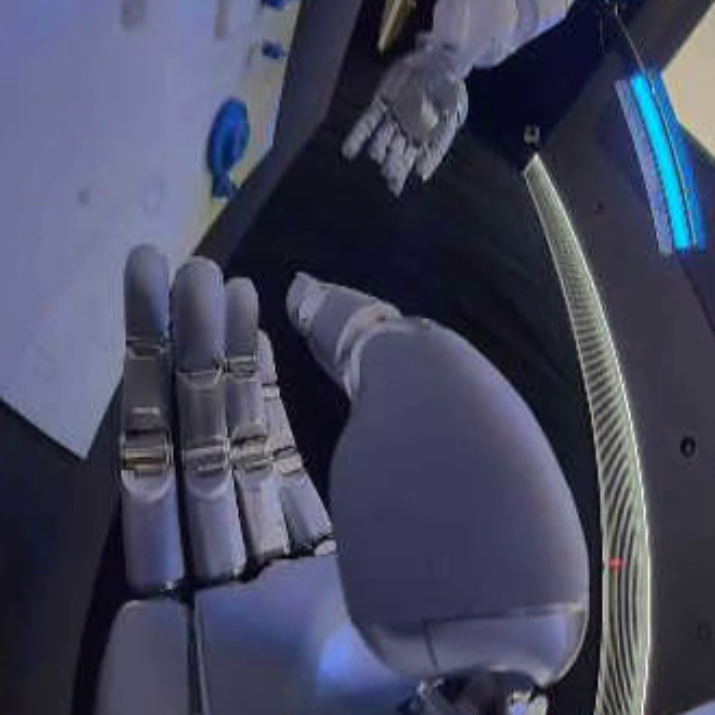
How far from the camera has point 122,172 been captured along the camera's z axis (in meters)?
0.123

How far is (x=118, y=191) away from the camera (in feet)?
0.413

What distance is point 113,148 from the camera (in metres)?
0.109

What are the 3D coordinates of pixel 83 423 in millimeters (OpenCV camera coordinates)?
(-196, 34, 149)

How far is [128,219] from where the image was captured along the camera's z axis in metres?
0.146

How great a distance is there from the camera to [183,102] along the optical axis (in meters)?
0.152

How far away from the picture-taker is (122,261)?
0.512 feet

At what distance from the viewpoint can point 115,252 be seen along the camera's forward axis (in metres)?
0.144

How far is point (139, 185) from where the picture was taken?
14.4 centimetres

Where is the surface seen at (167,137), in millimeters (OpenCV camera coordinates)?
(-126, -123, 152)

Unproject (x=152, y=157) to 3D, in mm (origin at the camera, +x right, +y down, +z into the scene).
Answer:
(-131, -108, 146)

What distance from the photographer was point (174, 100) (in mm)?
141
